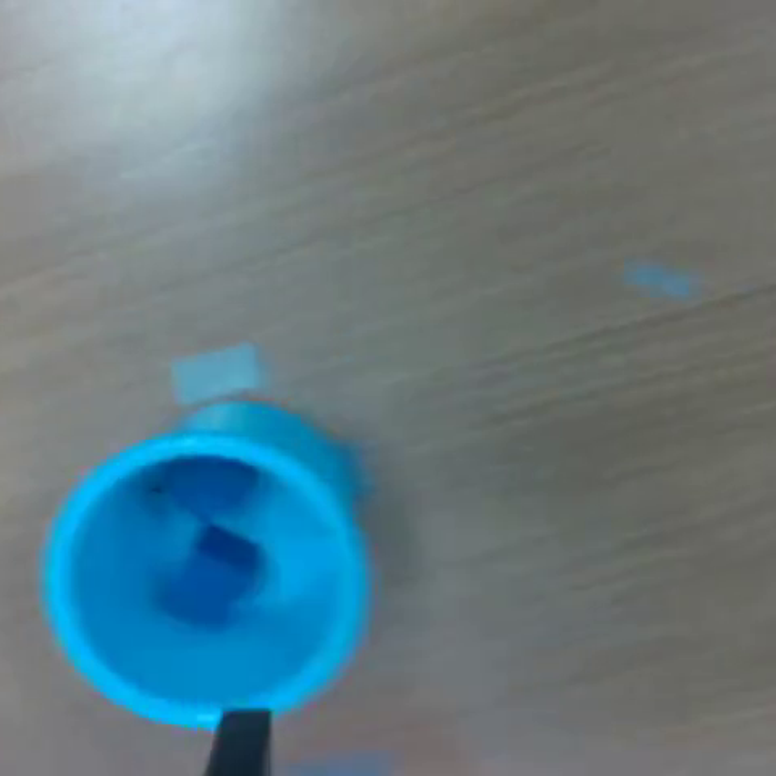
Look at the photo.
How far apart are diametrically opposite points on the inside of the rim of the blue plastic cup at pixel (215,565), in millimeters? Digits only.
93
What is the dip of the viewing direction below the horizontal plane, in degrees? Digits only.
74
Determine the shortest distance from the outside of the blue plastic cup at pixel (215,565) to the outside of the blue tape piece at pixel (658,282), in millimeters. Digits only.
115
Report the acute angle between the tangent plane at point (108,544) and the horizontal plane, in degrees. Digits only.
82
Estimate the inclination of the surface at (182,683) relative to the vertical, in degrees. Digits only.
1
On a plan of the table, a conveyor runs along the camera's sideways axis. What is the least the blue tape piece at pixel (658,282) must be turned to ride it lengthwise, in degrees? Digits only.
15
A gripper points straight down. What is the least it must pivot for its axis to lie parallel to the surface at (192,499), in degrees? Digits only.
88
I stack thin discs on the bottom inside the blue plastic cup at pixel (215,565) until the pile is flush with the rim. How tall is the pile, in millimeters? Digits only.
70
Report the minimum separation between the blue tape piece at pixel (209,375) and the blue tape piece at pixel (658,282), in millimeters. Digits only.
134
